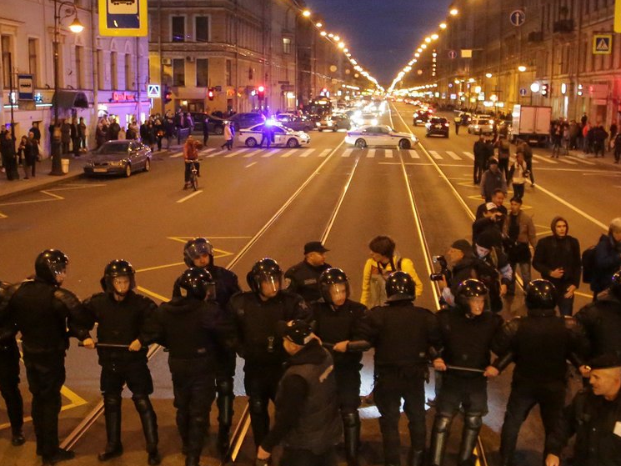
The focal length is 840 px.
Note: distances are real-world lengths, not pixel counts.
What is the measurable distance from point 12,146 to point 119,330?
24143 millimetres

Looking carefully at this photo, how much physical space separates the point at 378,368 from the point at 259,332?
3.31 feet

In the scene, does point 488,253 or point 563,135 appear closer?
point 488,253

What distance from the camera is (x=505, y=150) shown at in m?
23.8

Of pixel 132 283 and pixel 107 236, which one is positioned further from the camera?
pixel 107 236

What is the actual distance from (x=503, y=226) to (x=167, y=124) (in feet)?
131

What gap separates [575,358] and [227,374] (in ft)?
9.71

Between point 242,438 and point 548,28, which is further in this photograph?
point 548,28

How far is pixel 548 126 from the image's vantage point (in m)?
50.3

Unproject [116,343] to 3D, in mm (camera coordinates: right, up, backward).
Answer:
(-1593, -919, -7009)

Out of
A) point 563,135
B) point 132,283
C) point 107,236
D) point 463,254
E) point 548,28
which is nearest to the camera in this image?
point 132,283

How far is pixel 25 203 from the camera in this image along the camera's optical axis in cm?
2465

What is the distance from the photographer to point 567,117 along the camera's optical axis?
60574 millimetres

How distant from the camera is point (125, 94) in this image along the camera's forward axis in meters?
50.9

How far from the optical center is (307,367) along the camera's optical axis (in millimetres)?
5546

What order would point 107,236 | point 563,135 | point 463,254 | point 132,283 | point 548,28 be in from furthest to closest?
point 548,28 → point 563,135 → point 107,236 → point 463,254 → point 132,283

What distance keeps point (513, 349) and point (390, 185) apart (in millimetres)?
22137

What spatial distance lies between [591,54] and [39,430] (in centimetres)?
5272

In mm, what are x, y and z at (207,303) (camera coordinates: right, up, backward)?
(-842, -585, -7028)

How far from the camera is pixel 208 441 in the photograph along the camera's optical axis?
7697 millimetres

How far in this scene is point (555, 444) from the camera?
6.01 m

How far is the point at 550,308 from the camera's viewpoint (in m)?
6.53

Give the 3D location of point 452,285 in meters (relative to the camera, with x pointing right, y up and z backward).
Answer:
(1.42, -0.53, -8.33)
